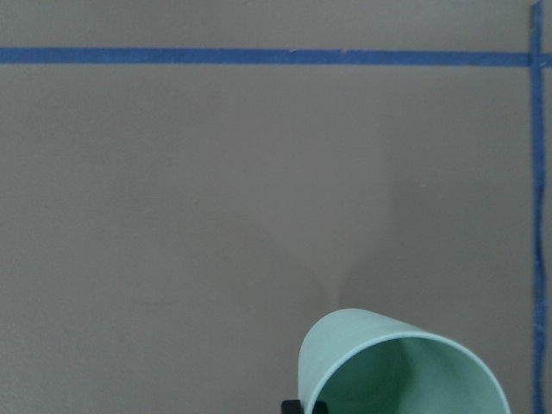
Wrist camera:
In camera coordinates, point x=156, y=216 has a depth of 255 mm.
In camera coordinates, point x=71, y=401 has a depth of 251 mm.
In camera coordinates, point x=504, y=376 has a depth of 272 mm.
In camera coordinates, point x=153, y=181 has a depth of 255 mm.
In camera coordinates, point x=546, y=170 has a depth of 274 mm.
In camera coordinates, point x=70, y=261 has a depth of 250 mm.
